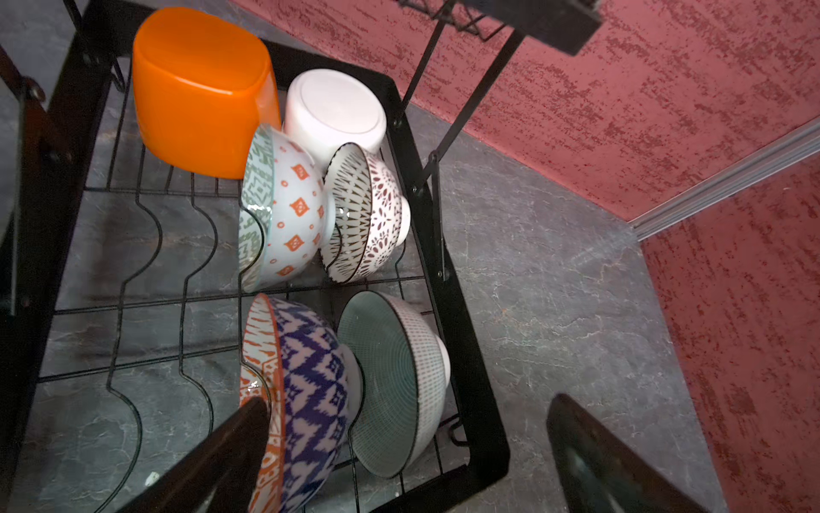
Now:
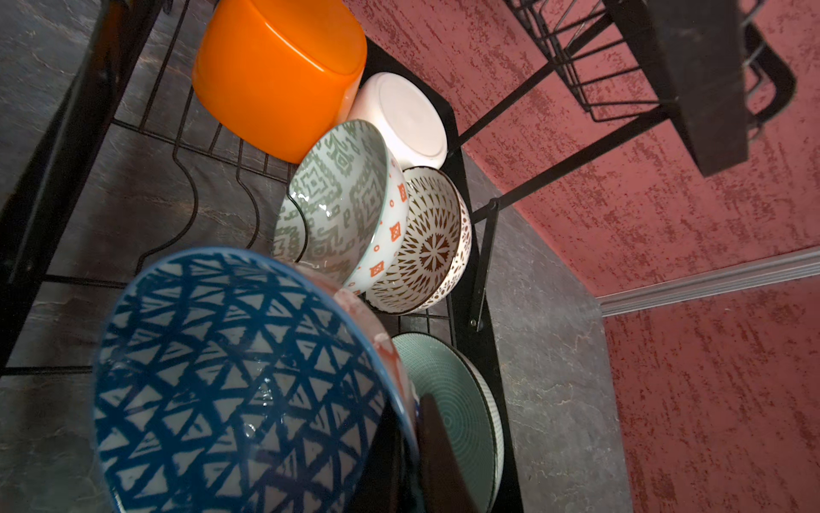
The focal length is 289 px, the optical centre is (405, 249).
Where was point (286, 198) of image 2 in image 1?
[241, 209]
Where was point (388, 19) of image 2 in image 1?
[323, 19]
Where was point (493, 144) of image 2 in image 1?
[462, 98]
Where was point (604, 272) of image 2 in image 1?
[629, 191]
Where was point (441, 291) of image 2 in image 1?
[373, 249]
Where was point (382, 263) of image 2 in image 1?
[297, 237]
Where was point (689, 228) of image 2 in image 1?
[708, 112]
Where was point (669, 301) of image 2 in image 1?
[713, 200]
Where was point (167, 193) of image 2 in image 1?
[145, 233]
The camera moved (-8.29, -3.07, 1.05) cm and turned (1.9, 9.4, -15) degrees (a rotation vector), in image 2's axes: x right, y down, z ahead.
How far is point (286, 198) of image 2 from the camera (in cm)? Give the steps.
Match in image 1: (241, 209)
Lens distortion: small
With the camera's turn undone = (241, 209) rotated by (-1.9, -9.4, 15) degrees = (191, 163)
Parallax in x = 191 − 286 = -95 px
Pixels from centre = 191 − 405 = -214 px
Depth = (focal length × move right − pixels from centre × move ahead) / parallax = (289 × (-8.29) − (-214) × 1.05) / (-95) = (-2395.81 − (-224.7)) / (-95) = -2171.11 / (-95) = 22.9 cm
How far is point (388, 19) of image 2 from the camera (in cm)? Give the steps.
Match in image 1: (323, 19)
Lens distortion: small, but non-square pixels can throw off triangulation
Estimated depth ≈ 41.8 cm
